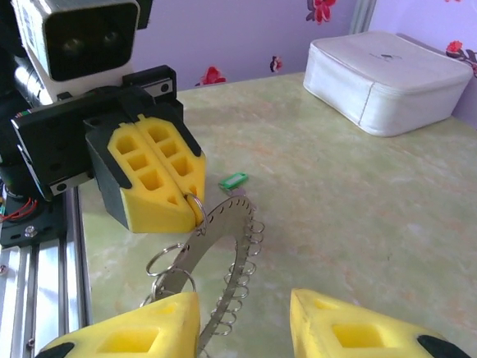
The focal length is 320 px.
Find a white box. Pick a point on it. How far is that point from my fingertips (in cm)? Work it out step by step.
Where the fingertips would meet: at (244, 306), depth: about 9.3 cm
White box: at (394, 86), depth: about 52.1 cm
Ahead = object depth - fingertip depth = 52.1 - 9.3 = 42.8 cm
Right of the fingertips: about 25.4 cm
Down from the fingertips: about -19.2 cm
Total distance = sqrt(ahead^2 + right^2 + down^2) = sqrt(42.8^2 + 25.4^2 + (-19.2)^2) = 53.3 cm
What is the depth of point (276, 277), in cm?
35.6
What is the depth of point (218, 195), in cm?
45.0
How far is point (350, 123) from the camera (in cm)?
60.5
